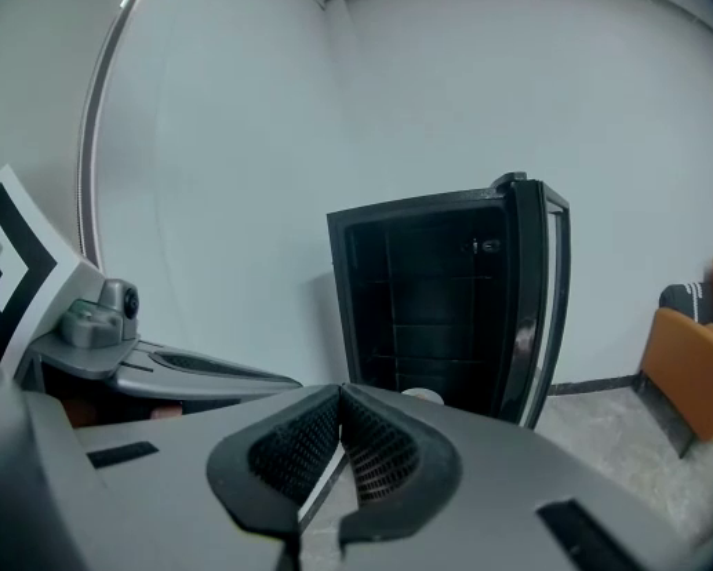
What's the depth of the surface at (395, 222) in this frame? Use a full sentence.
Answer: Relative to the camera, the surface at (395, 222) sits at a depth of 416mm.
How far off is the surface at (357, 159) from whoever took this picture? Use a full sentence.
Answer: Judging by eye, the surface at (357, 159) is 1001mm from the camera.
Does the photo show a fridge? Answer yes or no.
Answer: yes
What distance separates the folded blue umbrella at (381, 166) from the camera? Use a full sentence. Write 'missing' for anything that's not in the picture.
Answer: missing
